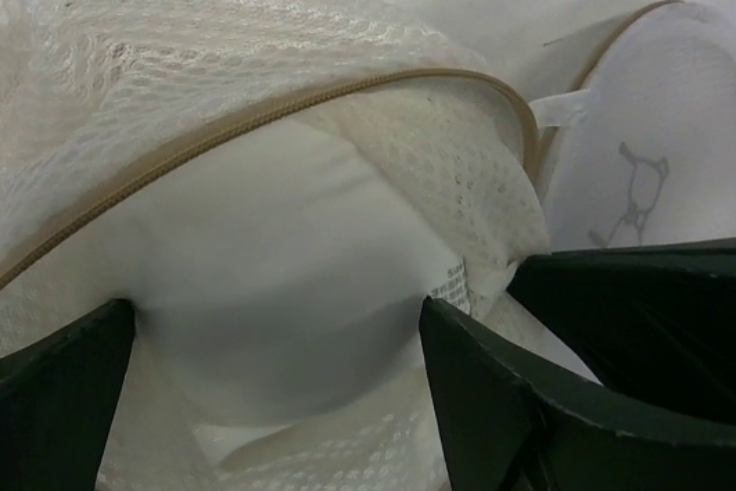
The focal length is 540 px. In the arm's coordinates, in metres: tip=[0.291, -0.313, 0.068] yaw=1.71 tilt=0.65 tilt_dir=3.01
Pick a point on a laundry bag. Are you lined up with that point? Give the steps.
Laundry bag: at (69, 63)
Where the gripper would land if it went straight down: (284, 308)
Error right in the image ≈ -0.054 m
Error up in the image ≈ 0.065 m
Image right, in the arm's axes = (cos(yaw), sin(yaw)) = (cos(1.71), sin(1.71)) = (-0.139, 0.990)
Image up, in the arm's axes = (-sin(yaw), cos(yaw)) = (-0.990, -0.139)
Move = error right * image right + error up * image up = -0.054 * (-0.139, 0.990) + 0.065 * (-0.990, -0.139) = (-0.057, -0.062) m
Target = tip + move = (0.291, -0.313) + (-0.057, -0.062) = (0.234, -0.375) m
Distance to move = sqrt((-0.057)^2 + (-0.062)^2) = 0.084 m
Lined up (within 0.02 m)? 0.084 >= 0.02, so no
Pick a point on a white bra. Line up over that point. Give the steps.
White bra: at (277, 243)
Where the gripper would land if it went straight down: (284, 308)
Error right in the image ≈ -0.002 m
Error up in the image ≈ 0.021 m
Image right, in the arm's axes = (cos(yaw), sin(yaw)) = (cos(1.71), sin(1.71)) = (-0.139, 0.990)
Image up, in the arm's axes = (-sin(yaw), cos(yaw)) = (-0.990, -0.139)
Move = error right * image right + error up * image up = -0.002 * (-0.139, 0.990) + 0.021 * (-0.990, -0.139) = (-0.021, -0.005) m
Target = tip + move = (0.291, -0.313) + (-0.021, -0.005) = (0.270, -0.318) m
Distance to move = sqrt((-0.021)^2 + (-0.005)^2) = 0.022 m
Lined up before the move (within 0.02 m)? 0.022 >= 0.02, so no
